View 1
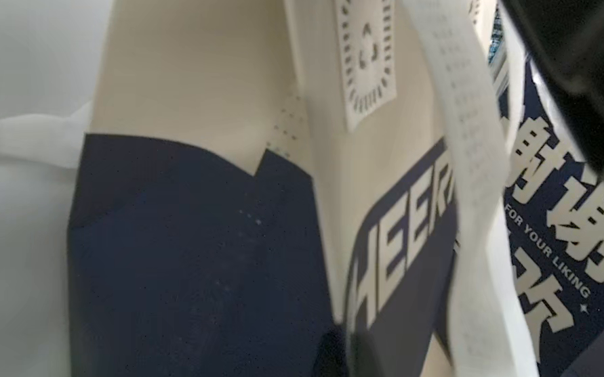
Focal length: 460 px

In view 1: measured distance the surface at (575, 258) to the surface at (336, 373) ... 8.2 inches.
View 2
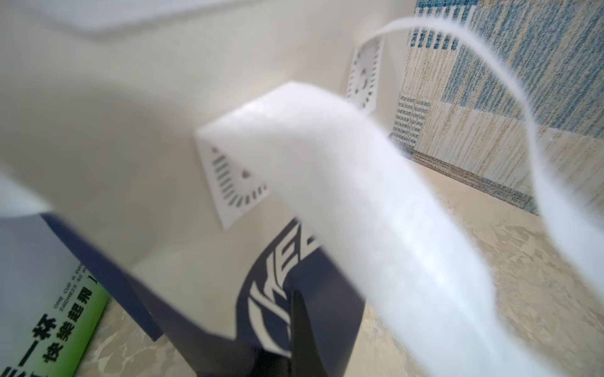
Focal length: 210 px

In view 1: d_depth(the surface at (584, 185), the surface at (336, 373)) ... 5.9 inches.
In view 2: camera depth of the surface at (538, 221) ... 12.2 inches.
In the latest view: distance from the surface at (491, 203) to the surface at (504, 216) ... 1.1 inches.
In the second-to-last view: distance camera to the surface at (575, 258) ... 9.5 inches.
